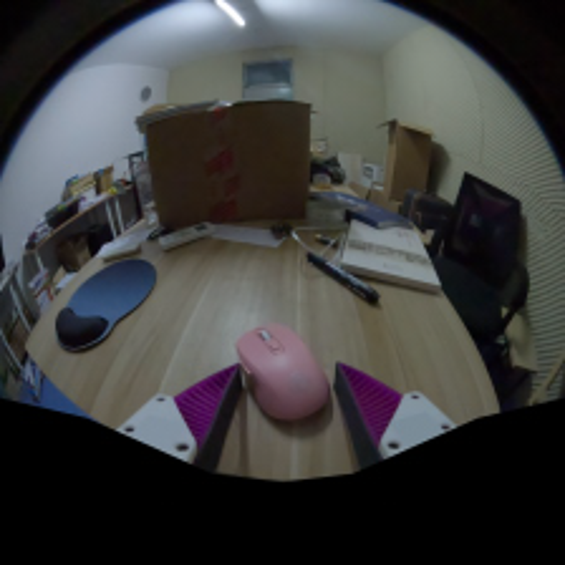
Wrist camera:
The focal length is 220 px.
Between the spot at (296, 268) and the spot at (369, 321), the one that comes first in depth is the spot at (369, 321).
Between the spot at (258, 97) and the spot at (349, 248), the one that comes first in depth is the spot at (349, 248).
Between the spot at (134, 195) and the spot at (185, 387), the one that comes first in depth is the spot at (185, 387).
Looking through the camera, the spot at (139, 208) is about 213.8 cm away.
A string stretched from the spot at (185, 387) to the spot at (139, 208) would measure 273.1 cm.
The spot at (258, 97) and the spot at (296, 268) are 390.4 cm apart.
